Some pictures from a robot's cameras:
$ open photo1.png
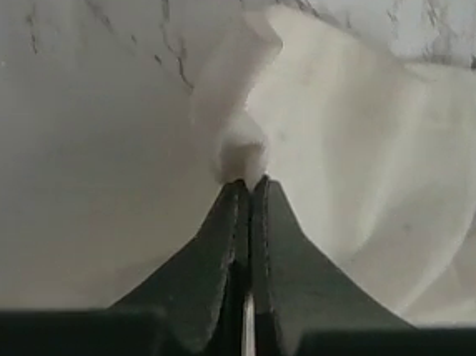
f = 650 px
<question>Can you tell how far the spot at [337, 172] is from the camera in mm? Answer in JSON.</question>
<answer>{"estimate_mm": 201}</answer>
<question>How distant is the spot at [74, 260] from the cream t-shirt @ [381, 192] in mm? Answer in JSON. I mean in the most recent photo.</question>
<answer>{"estimate_mm": 104}</answer>
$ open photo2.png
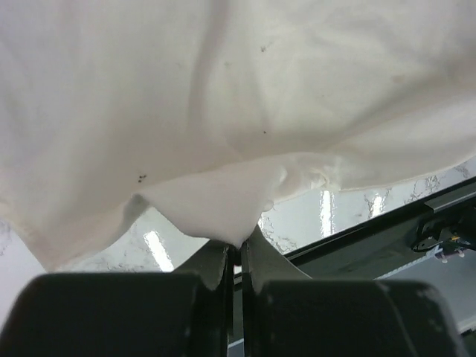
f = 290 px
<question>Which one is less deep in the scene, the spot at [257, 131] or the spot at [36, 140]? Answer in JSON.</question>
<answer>{"estimate": "spot at [36, 140]"}</answer>
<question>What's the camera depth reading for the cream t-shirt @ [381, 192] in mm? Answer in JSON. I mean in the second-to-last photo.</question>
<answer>{"estimate_mm": 214}</answer>
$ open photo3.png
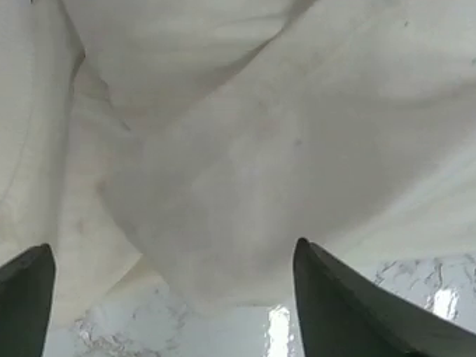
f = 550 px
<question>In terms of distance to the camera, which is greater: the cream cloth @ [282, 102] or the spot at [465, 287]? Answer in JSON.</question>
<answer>{"estimate": "spot at [465, 287]"}</answer>
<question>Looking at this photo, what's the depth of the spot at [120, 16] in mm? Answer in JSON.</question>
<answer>{"estimate_mm": 201}</answer>
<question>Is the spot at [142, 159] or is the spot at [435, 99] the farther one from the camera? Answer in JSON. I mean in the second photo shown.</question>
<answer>{"estimate": "spot at [435, 99]"}</answer>
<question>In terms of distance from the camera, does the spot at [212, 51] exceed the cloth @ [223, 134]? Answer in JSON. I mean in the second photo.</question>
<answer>{"estimate": false}</answer>
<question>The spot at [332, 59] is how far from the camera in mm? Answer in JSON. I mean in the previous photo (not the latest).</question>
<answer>{"estimate_mm": 272}</answer>
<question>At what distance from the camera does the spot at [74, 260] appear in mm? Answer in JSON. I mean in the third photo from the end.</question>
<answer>{"estimate_mm": 157}</answer>
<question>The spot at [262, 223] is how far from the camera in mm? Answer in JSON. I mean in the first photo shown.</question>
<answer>{"estimate_mm": 113}</answer>
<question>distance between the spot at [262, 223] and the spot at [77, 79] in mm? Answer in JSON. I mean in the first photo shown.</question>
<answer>{"estimate_mm": 57}</answer>
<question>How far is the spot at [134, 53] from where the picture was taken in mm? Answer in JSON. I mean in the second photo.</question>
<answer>{"estimate_mm": 217}</answer>
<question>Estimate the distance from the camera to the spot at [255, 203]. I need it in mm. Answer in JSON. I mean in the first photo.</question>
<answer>{"estimate_mm": 124}</answer>
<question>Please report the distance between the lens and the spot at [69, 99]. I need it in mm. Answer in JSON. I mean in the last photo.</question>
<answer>{"estimate_mm": 210}</answer>
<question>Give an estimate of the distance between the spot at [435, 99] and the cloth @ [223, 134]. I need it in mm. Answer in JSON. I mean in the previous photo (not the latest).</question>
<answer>{"estimate_mm": 256}</answer>
